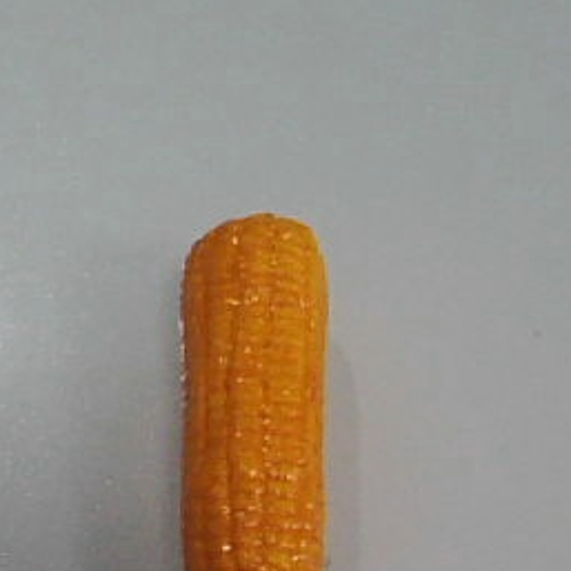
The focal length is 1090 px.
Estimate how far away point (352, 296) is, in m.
0.364
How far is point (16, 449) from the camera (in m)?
0.343
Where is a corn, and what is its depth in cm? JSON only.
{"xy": [256, 283], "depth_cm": 31.4}
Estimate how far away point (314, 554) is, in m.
0.290
